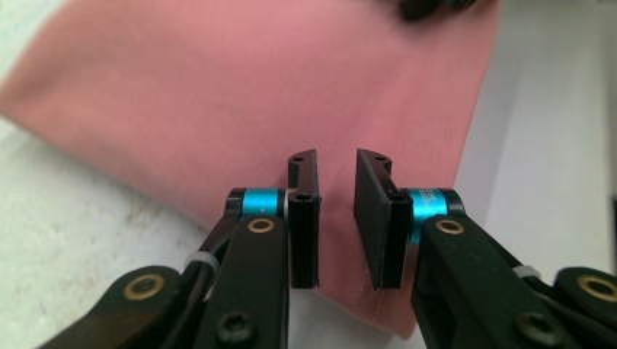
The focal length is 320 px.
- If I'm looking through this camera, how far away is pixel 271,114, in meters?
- Approximately 0.127 meters.
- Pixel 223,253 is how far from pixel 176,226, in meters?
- Approximately 0.049 meters.
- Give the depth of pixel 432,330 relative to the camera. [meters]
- That's 0.066 meters.
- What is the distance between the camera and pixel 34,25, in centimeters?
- 17.0 centimeters.
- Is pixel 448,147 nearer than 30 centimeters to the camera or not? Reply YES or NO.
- YES
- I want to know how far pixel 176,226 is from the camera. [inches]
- Looks like 4.4 inches.
